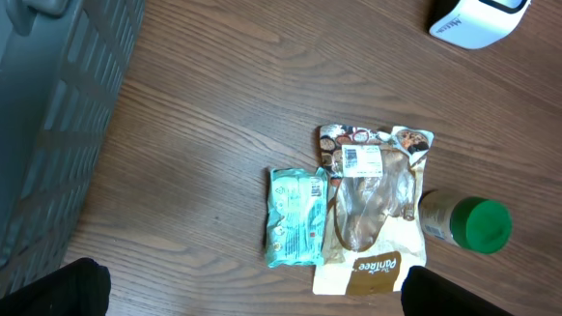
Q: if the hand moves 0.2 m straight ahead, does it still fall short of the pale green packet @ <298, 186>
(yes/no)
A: yes
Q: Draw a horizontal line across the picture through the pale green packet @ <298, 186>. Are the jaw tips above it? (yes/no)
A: no
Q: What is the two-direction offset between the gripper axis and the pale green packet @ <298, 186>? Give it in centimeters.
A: right: 5 cm and down: 12 cm
